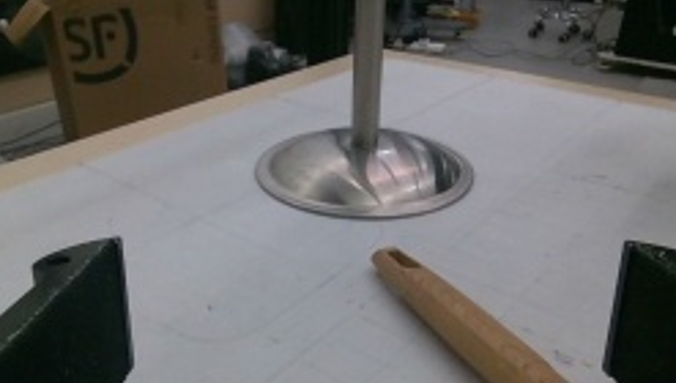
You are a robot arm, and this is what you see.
The spot at pixel (58, 173) — depth?
0.40 m
I need to know: is the spot at pixel (151, 42) over 1 m from the camera? Answer yes or no.
yes
Need the closer of the spot at pixel (343, 45) and the spot at pixel (78, 39) to the camera.
the spot at pixel (78, 39)
What's the distance from my viewpoint to the spot at pixel (50, 132)?
2.26 m
